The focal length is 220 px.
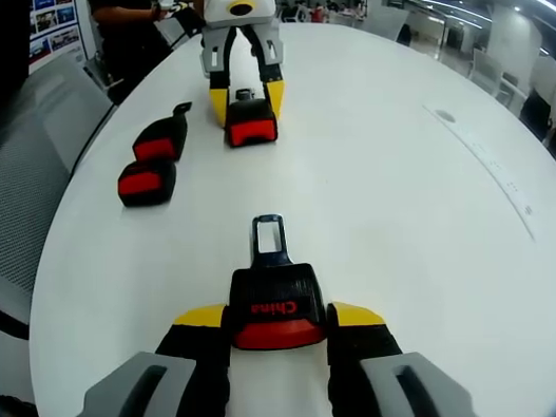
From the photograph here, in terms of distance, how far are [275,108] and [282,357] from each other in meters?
0.246

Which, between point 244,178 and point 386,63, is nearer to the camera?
point 244,178

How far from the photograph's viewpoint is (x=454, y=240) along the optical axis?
0.501 ft

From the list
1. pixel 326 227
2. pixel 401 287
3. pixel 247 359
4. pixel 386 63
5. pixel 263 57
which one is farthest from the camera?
pixel 386 63

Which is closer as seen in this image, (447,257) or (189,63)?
(447,257)

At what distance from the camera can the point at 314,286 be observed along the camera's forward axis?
0.370 feet

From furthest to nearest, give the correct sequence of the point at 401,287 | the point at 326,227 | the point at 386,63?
the point at 386,63, the point at 326,227, the point at 401,287

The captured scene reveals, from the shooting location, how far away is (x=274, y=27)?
0.200m

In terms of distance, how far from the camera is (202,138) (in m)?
0.244

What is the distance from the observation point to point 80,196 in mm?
193

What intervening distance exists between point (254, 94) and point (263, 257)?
0.270 m

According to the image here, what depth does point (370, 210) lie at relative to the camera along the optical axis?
0.572 feet

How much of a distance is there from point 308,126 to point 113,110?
42.6cm

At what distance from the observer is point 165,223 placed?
169mm

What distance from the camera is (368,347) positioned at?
0.212ft

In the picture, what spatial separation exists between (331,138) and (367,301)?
17.6cm

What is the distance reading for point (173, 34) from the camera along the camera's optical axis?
2.797 ft

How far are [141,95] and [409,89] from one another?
59.4 centimetres

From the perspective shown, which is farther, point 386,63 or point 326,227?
point 386,63

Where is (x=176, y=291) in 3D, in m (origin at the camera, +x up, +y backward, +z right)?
(-0.057, -0.133, -0.068)

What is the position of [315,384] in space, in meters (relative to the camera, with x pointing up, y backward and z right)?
(-0.101, -0.097, 0.023)

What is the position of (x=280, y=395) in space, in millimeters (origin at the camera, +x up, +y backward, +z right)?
(-106, -94, 2)

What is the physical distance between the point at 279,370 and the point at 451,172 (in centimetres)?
26.9
